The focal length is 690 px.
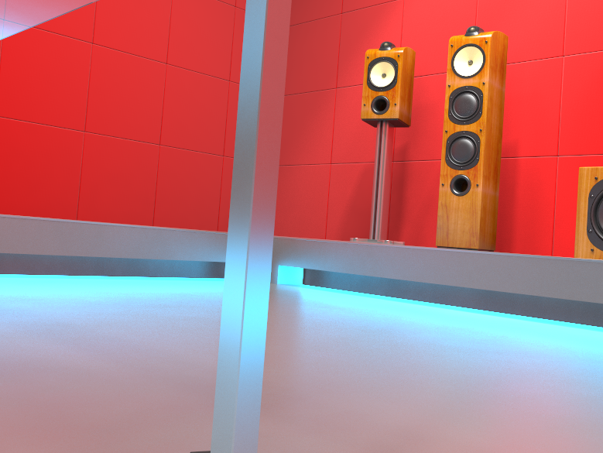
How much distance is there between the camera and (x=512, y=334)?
2164mm

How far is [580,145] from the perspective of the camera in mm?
3364

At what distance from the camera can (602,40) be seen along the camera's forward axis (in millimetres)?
3320

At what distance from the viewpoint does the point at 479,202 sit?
3123mm

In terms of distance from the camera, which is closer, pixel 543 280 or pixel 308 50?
pixel 543 280

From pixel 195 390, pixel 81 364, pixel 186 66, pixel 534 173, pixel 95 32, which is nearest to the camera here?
pixel 195 390

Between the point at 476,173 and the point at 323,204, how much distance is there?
60.0 inches

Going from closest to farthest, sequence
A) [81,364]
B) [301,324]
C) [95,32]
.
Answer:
1. [81,364]
2. [301,324]
3. [95,32]

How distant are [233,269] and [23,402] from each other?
55 cm

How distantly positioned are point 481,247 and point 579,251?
0.50 meters

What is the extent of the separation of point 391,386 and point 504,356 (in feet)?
1.91

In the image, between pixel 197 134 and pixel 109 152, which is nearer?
pixel 109 152

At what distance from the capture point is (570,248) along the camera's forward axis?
3366 millimetres

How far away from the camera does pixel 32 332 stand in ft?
4.79

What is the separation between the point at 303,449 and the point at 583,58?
3.10 m

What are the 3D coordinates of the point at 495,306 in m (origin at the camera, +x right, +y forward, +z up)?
(0.83, 2.97, -0.34)

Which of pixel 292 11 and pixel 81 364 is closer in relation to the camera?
pixel 81 364

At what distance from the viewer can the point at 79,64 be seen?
147 inches

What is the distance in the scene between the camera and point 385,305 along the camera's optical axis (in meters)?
2.86

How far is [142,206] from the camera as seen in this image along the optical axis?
4053 mm

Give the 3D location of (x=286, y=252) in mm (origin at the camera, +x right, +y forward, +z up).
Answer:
(-78, 3593, -133)

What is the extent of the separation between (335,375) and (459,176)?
82.0 inches

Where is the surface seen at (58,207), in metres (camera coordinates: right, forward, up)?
(-1.32, 3.67, 0.10)
